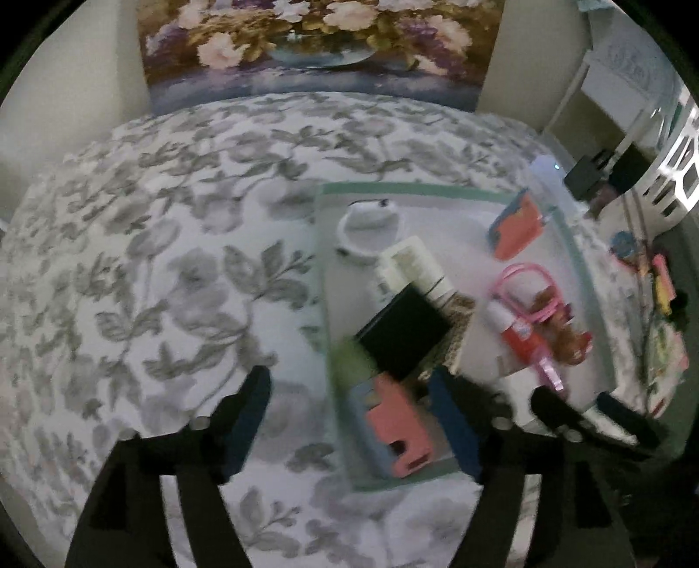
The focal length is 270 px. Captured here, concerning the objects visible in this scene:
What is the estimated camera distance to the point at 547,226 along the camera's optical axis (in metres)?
0.265

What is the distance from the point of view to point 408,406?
159 mm

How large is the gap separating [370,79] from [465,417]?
46.8 cm

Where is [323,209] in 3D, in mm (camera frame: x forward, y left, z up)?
(232, 23, 82)

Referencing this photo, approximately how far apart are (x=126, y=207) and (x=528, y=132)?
70.5 cm

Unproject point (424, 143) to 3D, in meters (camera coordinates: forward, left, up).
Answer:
(0.300, -0.100, 0.206)

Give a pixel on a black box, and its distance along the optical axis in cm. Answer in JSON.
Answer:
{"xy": [402, 332], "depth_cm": 15.9}

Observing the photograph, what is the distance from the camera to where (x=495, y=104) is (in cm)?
39.0

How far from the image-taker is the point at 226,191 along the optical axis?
239mm

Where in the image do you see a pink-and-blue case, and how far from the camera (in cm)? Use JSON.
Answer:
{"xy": [393, 433], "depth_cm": 15.2}

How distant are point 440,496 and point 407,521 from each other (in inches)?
1.24

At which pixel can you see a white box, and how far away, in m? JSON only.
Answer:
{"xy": [415, 271], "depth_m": 0.188}

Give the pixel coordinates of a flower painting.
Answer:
(315, 48)

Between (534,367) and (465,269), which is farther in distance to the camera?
(465,269)

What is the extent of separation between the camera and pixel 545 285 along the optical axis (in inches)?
9.12

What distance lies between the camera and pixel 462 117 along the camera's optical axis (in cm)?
35.3

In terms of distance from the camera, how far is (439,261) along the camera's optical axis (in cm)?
22.6

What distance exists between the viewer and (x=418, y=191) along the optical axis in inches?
9.10

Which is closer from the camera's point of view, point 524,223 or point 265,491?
point 265,491

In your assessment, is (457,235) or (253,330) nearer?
(253,330)

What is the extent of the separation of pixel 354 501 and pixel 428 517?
60 millimetres
